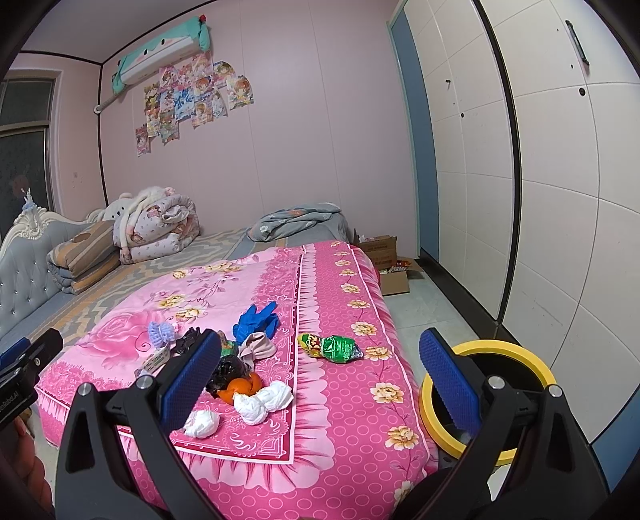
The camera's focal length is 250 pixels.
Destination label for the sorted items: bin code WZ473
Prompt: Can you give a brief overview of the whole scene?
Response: A bedroom has a large bed with a pink floral cover, and assorted small items are scattered on it. Folded bedding sits toward the far side, pictures hang on the pale pink wall, and white cabinet doors line the right. Dark gripper parts with blue pads reach in from the bottom of the view.

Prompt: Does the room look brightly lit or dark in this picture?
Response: Brightly lit

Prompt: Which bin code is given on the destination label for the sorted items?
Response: Bin code WZ473

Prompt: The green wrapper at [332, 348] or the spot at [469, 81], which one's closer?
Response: the green wrapper at [332, 348]

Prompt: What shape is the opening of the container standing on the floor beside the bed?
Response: The opening is round.

